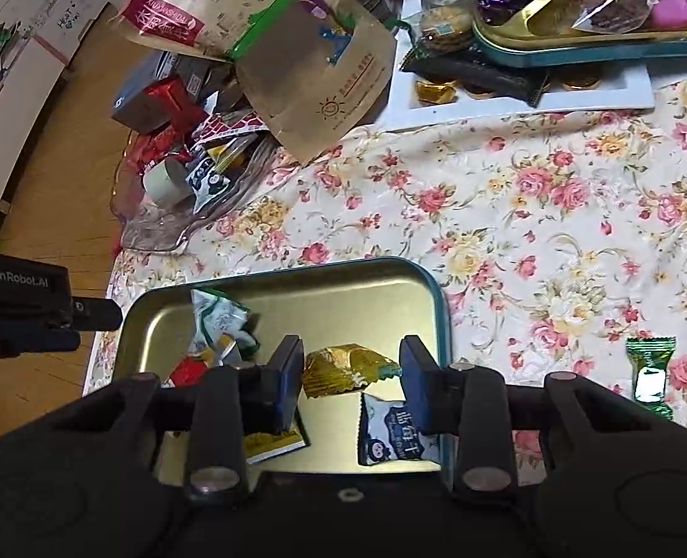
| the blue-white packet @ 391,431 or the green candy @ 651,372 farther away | the blue-white packet |
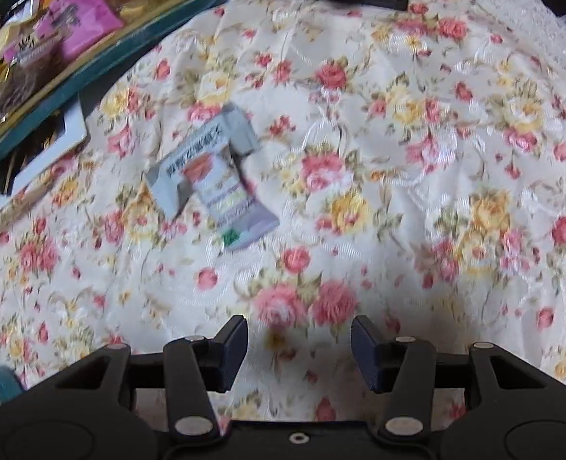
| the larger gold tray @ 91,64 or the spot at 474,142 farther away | the larger gold tray @ 91,64 |
